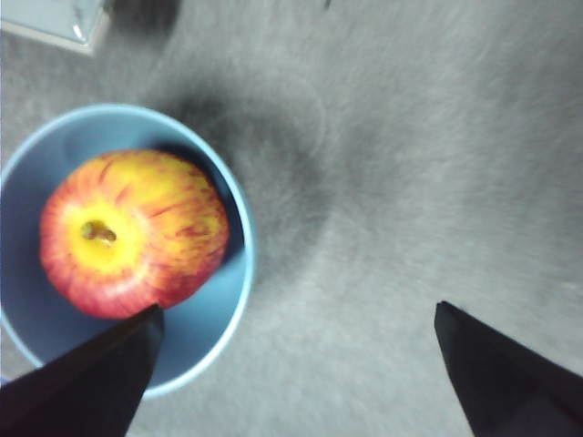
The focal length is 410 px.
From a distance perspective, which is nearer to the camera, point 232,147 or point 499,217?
point 499,217

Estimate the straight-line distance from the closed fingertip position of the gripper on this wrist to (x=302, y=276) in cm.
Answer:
8.9

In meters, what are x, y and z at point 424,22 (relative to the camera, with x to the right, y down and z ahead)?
(0.061, -0.094, 0.199)

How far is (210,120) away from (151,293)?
0.101 m

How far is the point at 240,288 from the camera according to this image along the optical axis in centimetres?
18.5

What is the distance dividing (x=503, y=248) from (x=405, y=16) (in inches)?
4.77

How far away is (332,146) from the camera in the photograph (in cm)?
20.8

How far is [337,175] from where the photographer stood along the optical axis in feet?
0.682

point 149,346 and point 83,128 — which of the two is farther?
point 83,128

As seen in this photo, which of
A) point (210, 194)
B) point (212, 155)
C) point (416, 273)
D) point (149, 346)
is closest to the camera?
point (149, 346)

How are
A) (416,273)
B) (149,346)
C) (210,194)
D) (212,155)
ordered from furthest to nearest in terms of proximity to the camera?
(416,273)
(210,194)
(212,155)
(149,346)

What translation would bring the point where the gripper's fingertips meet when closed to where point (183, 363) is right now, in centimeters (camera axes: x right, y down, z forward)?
(-4.8, 3.0, 4.4)

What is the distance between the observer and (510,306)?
7.69 inches

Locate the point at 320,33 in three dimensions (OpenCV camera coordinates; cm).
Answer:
(1.1, -9.3, 20.8)

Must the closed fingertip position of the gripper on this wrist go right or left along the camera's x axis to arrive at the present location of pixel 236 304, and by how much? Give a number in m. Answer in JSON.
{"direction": "left", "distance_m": 0.027}

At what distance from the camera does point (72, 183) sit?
0.160m

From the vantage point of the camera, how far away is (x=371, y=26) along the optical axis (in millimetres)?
203

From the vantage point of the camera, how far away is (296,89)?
211mm

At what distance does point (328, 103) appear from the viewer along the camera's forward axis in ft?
0.682

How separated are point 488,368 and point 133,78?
0.717ft

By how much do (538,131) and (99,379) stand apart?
0.655ft

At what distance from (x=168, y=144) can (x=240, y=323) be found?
0.100 metres

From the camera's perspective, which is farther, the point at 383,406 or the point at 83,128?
the point at 383,406

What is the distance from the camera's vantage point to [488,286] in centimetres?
19.7

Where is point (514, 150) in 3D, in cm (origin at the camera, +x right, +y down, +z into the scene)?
(10.1, -3.1, 19.4)

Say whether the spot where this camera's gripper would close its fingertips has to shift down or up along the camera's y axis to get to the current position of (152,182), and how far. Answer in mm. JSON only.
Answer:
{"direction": "up", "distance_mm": 43}

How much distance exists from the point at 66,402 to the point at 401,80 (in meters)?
0.186
